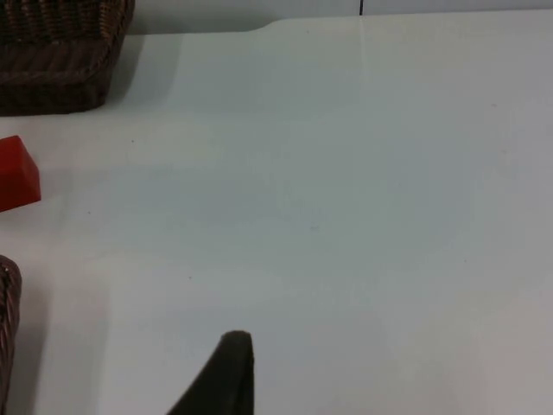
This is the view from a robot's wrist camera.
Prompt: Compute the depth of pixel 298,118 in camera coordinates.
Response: 0.597 m

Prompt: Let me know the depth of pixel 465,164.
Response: 0.537 m

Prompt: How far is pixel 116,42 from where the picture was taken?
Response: 0.597 m

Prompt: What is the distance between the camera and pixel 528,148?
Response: 0.547 m

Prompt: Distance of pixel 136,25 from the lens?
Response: 0.741 m

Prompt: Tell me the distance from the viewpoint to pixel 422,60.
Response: 0.654 m

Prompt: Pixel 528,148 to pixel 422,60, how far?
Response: 0.181 m

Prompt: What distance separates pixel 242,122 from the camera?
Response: 0.598 m

